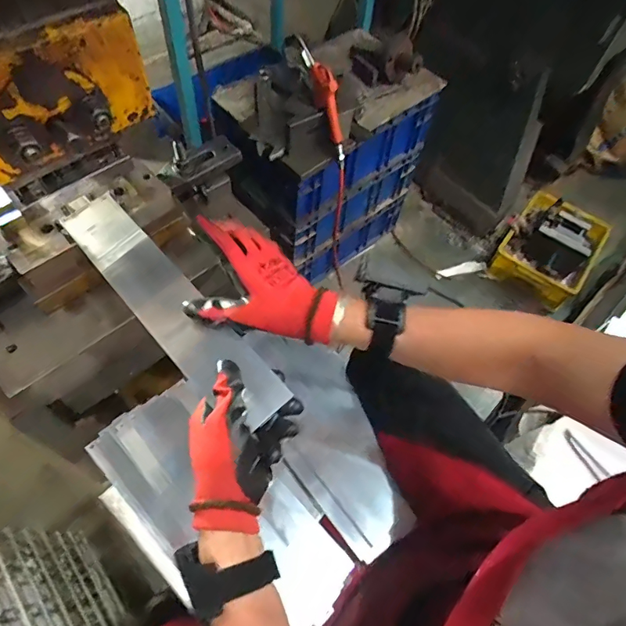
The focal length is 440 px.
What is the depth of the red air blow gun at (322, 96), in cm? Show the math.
Endpoints: (298, 35), (343, 162)
True span ≈ 26.7 cm
Apparent span = sqrt((343 - 298)^2 + (162 - 35)^2) = 135 px
Distance = focal length * true span / apparent span = 440 * 26.7 / 135 = 87.0 cm
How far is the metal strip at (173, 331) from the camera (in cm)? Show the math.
Endpoints: (77, 212), (268, 418)
True span ≈ 28.8 cm
Apparent span = sqrt((268 - 77)^2 + (418 - 212)^2) = 281 px
Distance = focal length * true span / apparent span = 440 * 28.8 / 281 = 45.1 cm
